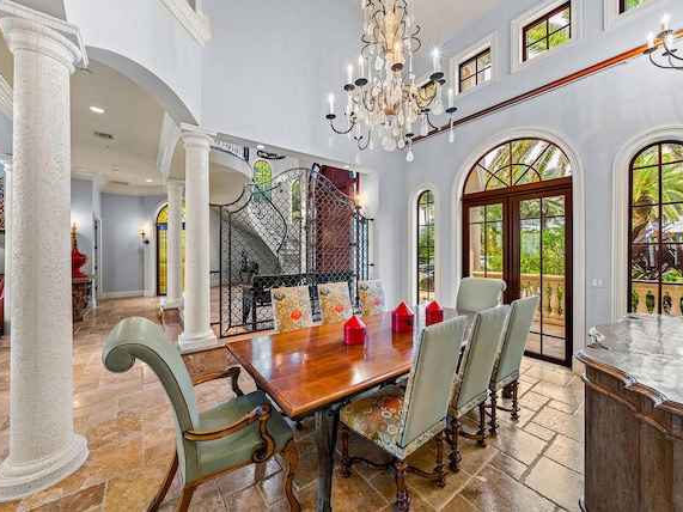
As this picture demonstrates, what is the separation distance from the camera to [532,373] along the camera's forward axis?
3350 millimetres

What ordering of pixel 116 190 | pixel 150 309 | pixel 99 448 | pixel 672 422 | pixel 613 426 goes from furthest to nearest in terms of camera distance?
pixel 116 190 > pixel 150 309 > pixel 99 448 > pixel 613 426 > pixel 672 422

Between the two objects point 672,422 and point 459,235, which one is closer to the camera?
point 672,422

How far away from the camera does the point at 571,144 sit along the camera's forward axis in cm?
340

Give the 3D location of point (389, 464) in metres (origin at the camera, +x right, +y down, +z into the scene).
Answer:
(0.28, 1.26, 1.77)

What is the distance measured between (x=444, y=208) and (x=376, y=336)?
9.89 ft

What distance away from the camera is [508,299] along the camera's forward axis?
4.01 m

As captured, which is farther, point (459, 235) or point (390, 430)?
point (459, 235)

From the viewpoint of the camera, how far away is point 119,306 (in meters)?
6.58

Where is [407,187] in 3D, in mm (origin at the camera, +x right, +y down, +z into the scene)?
(1157, -1228, 5247)

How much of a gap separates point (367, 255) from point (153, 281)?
642cm

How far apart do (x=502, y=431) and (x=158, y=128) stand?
17.4 feet

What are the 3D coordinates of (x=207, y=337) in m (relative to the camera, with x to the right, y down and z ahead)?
(-1.55, 0.94, 3.27)

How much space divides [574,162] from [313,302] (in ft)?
12.9

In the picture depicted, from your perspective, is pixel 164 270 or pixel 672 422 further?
pixel 164 270

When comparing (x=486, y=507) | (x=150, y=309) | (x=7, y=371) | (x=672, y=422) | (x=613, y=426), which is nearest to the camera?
(x=672, y=422)

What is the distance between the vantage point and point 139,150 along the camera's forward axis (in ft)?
15.8

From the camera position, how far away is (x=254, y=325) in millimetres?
4025

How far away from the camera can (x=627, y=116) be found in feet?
10.0

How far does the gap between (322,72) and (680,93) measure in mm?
3948

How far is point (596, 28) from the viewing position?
3.26 metres

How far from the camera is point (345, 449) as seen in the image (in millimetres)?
1783

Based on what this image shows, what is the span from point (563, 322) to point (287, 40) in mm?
5044
